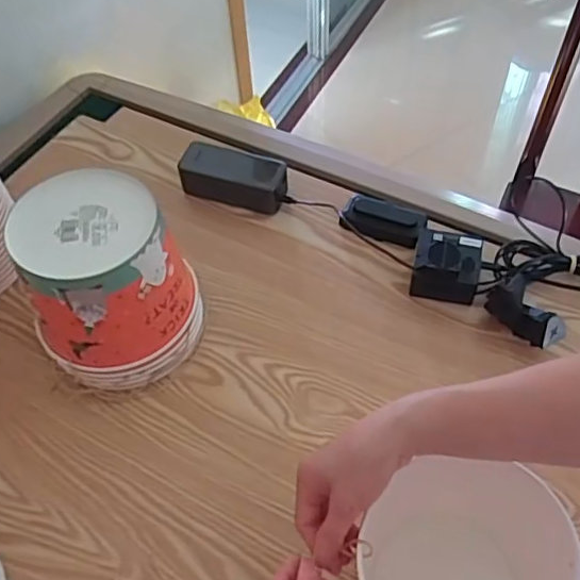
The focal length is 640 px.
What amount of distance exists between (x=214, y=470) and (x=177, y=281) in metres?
0.189

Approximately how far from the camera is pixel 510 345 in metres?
0.706

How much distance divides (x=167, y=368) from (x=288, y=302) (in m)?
0.153

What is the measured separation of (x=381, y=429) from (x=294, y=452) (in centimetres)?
22.1

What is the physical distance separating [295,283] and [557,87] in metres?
0.737

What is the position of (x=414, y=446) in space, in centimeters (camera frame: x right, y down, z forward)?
(8.8, 11.0, 44.9)

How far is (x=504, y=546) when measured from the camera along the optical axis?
582 millimetres

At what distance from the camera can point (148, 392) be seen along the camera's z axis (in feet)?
2.272

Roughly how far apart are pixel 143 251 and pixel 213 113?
42.1cm

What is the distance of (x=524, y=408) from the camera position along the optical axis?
0.425 m

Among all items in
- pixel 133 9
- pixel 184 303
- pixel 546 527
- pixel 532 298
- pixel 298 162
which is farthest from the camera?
pixel 133 9

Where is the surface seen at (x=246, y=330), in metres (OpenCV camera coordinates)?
(-0.047, 0.045, 0.732)

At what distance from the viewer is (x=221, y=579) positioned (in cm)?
58.6

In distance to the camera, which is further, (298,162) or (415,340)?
(298,162)

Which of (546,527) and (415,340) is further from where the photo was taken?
(415,340)

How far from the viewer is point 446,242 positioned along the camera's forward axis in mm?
724

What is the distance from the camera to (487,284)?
74.1cm

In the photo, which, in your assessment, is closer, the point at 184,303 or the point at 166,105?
the point at 184,303

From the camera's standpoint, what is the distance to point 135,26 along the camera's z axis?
151.9 cm

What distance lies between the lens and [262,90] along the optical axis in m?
2.236

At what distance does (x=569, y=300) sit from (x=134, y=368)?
49.5 cm

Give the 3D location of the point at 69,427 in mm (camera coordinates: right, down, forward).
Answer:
(-218, 137, 676)

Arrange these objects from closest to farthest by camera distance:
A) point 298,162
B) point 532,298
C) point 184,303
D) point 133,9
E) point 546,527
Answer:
point 546,527 → point 184,303 → point 532,298 → point 298,162 → point 133,9
